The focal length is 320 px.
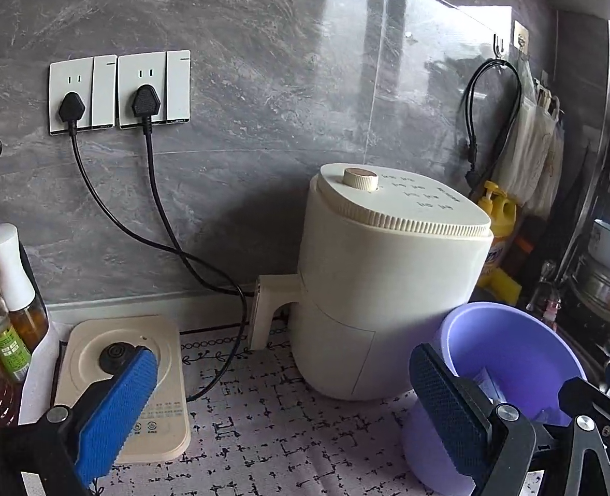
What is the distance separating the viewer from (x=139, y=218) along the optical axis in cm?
37.5

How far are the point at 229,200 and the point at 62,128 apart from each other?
0.24 m

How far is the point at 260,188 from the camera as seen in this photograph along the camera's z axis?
0.43 m

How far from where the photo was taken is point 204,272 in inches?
17.73

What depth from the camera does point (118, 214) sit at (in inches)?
14.16

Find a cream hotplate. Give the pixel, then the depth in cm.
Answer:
(165, 406), 30.3 cm

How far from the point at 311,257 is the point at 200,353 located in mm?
221

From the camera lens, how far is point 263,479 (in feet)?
0.89

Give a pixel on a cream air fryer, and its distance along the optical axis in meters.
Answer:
(386,279), 0.284 meters

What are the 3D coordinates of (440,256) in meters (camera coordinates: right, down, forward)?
(0.126, 0.007, 0.277)

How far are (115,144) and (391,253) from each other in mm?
331

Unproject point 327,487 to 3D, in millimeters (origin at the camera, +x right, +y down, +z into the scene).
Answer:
(29, 255, 270)

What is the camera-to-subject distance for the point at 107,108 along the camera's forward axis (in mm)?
286

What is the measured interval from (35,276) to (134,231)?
178 millimetres

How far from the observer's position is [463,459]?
0.221 feet

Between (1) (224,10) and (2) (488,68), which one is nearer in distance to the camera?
(1) (224,10)

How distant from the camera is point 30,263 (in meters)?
0.33

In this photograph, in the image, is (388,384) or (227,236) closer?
(388,384)
